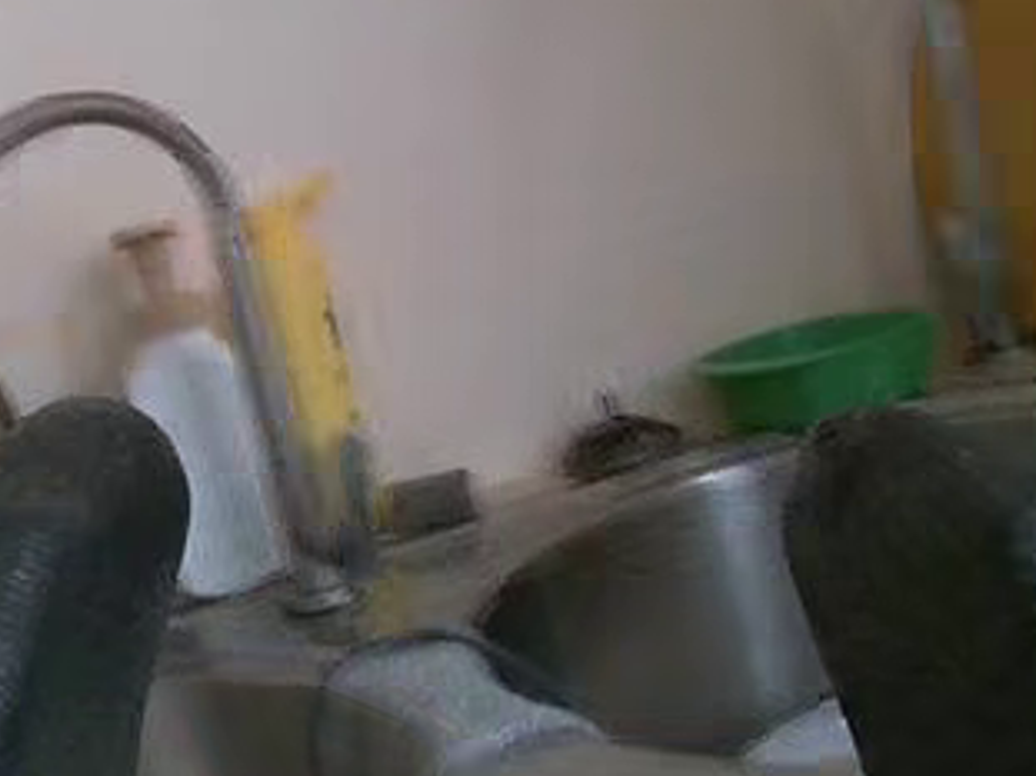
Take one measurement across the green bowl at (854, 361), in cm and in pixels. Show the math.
Physical span ≈ 12.9 cm
Endpoints: (717, 396), (937, 341)
Span in pixels = √((937 - 717)² + (396 - 341)²) = 227 px
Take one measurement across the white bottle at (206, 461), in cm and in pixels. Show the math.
Physical span ≈ 18.9 cm
Endpoints: (140, 227), (242, 589)
Span in pixels = √((242 - 140)² + (589 - 227)²) = 376 px
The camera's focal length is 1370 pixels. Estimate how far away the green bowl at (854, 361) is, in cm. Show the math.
Depth = focal length · physical span / span in pixels = 1370 · 12.9 / 227 = 77.9 cm
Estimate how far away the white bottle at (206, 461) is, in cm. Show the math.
Depth = focal length · physical span / span in pixels = 1370 · 18.9 / 376 = 68.9 cm
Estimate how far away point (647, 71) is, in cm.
85.4
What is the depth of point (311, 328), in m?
0.722
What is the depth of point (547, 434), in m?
0.816
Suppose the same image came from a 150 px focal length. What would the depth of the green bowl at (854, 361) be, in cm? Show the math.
Depth = focal length · physical span / span in pixels = 150 · 12.9 / 227 = 8.5 cm
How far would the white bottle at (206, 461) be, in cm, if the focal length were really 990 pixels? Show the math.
Depth = focal length · physical span / span in pixels = 990 · 18.9 / 376 = 49.8 cm
